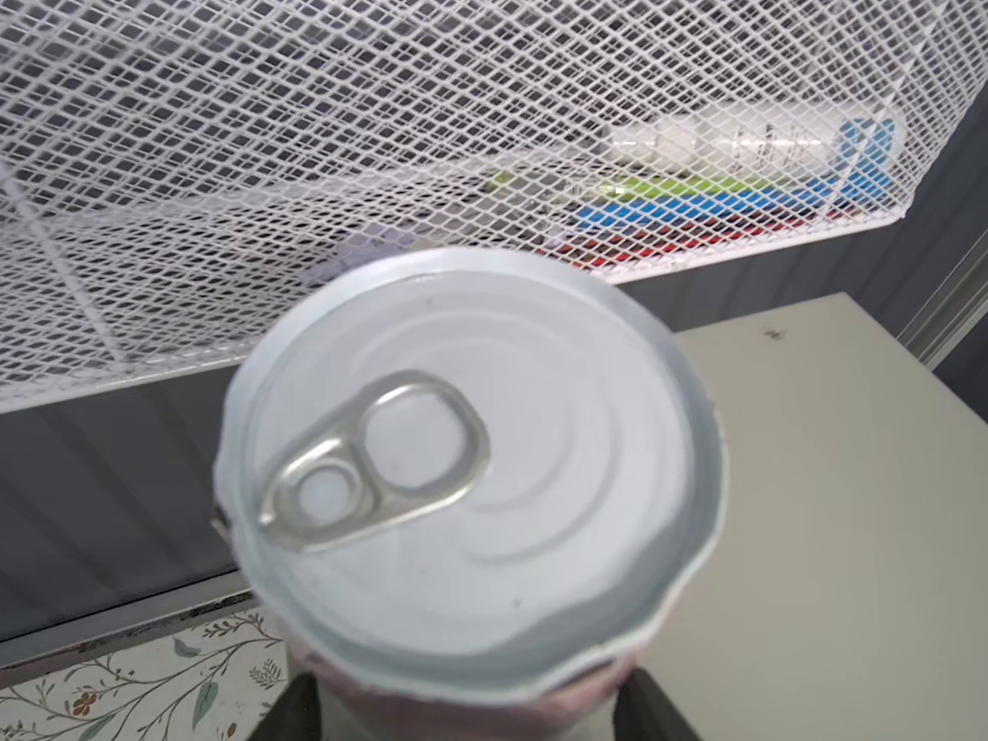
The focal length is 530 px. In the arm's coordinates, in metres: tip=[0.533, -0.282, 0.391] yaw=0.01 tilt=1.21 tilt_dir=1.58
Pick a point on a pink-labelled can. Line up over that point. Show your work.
Pink-labelled can: at (472, 478)
Where the gripper would land: (462, 704)
Offset right in the image ≈ 0.000 m
Offset up in the image ≈ 0.016 m
Image right, in the arm's axes = (cos(yaw), sin(yaw)) = (cos(0.01), sin(0.01)) = (1.000, 0.010)
Image up, in the arm's axes = (-sin(yaw), cos(yaw)) = (-0.010, 1.000)
Move = offset right × image right + offset up × image up = 0.000 × (1.000, 0.010) + 0.016 × (-0.010, 1.000) = (0.000, 0.016) m
Target = tip + move = (0.533, -0.282) + (0.000, 0.016) = (0.533, -0.266) m
Length of the move = √(0.000² + 0.016²) = 0.016 m
Lined up already (within 0.02 m)? 0.016 < 0.02, so yes
